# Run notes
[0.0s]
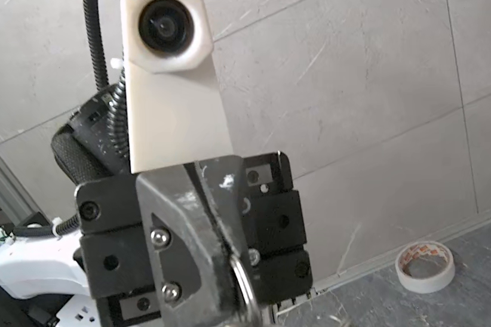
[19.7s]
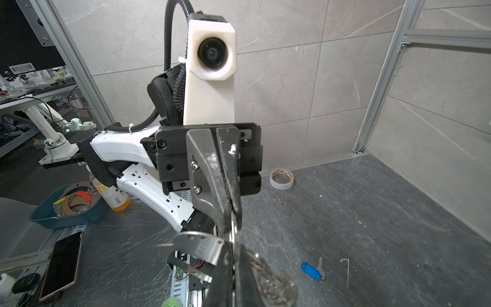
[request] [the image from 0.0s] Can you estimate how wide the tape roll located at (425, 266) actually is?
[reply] 0.094 metres
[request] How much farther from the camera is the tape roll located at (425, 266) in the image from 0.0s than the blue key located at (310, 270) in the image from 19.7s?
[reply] 0.233 metres
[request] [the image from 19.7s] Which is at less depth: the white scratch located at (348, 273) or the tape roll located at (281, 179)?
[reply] the white scratch
